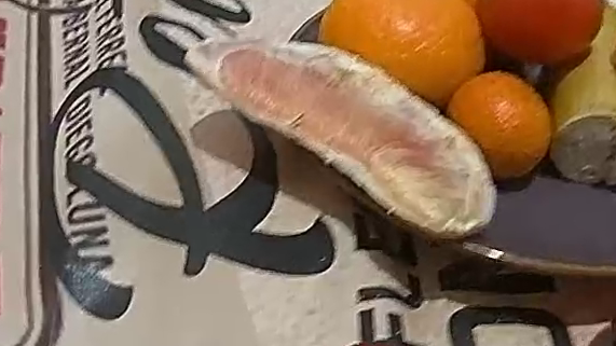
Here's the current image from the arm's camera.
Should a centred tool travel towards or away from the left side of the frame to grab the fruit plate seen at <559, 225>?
Away from.
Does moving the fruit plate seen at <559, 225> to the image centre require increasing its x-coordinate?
No.
